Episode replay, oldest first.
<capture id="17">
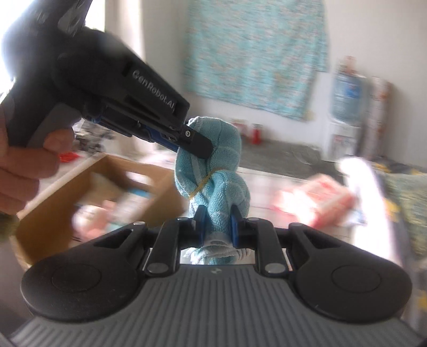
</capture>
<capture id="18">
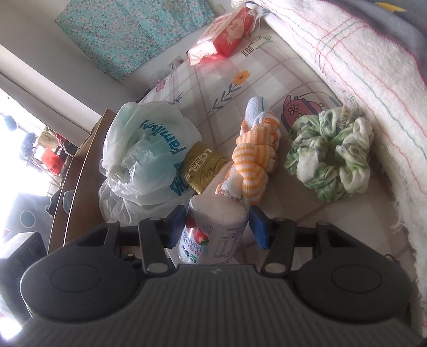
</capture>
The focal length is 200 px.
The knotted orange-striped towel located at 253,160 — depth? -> approx. 0.18 m
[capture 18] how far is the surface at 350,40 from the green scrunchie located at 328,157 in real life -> approx. 0.13 m
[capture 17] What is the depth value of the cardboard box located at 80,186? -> approx. 0.47 m
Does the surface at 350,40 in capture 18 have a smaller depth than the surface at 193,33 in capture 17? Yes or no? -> yes
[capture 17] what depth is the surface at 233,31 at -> approx. 1.51 m
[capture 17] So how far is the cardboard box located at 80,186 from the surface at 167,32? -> approx. 1.66 m
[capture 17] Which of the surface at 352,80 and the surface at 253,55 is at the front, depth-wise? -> the surface at 352,80
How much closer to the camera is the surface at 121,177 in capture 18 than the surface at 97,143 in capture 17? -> 1.49 m
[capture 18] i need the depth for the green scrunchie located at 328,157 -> approx. 0.15 m
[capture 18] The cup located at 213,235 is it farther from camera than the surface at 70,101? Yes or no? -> no
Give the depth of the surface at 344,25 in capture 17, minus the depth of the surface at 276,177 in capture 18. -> 0.90 m
